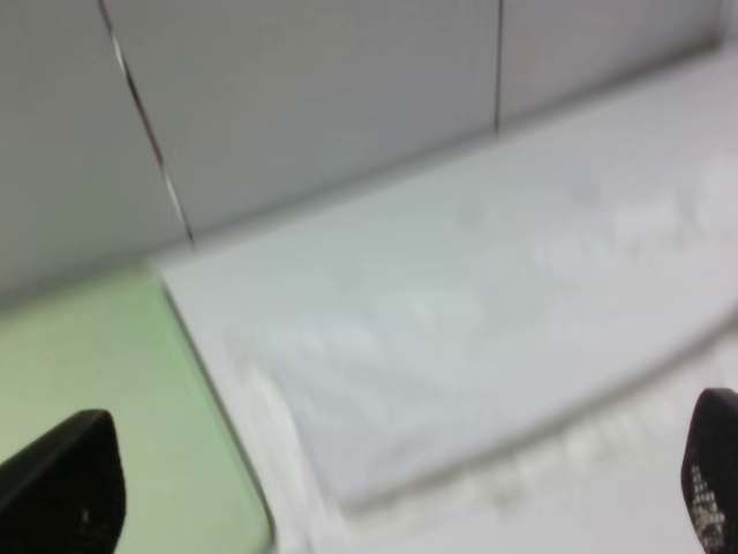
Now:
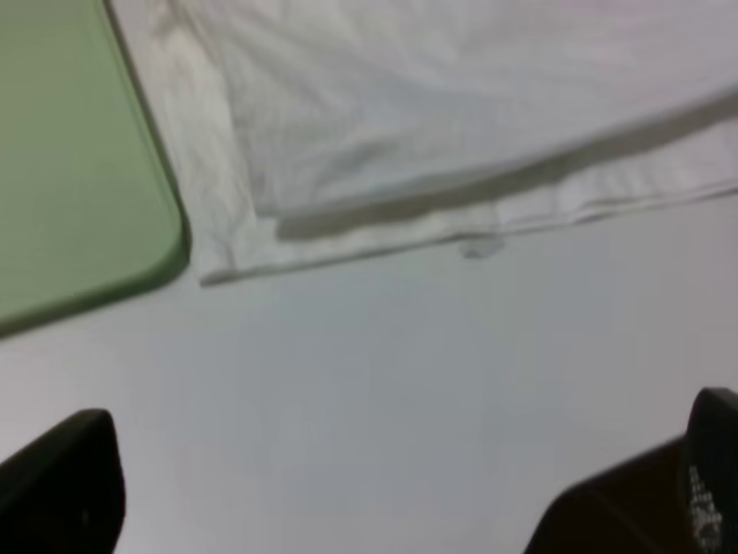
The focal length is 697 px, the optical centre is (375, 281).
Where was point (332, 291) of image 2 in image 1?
out of view
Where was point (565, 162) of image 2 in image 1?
[565, 415]
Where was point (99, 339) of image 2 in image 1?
out of view
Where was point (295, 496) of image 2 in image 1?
out of view
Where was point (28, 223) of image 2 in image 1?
[156, 546]
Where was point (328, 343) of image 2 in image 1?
out of view
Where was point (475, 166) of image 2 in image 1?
[492, 433]
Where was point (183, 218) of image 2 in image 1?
[271, 519]
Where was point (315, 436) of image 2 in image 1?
out of view
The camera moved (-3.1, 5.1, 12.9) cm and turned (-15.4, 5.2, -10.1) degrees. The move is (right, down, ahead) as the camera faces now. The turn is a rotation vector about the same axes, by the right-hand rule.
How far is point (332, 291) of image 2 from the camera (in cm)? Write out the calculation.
In image 1: out of view, so can't triangulate
Depth ≈ 39.8 cm
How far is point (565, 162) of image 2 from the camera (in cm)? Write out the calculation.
In image 1: (565, 415)
Lens distortion: small
Corrected for the turn = (565, 415) rotated by (15.4, -5.2, 10.1) degrees = (486, 251)
Shift in y = 251 − 162 = 89 px
Pixels from centre = 251 − 281 = -30 px
Depth = (focal length × move down − pixels from centre × move ahead) ÷ shift = (697 × 5.1 − (-30) × 12.9) ÷ 89 = (3554.7 − (-387)) ÷ 89 = 3941.7 ÷ 89 = 44.3 cm
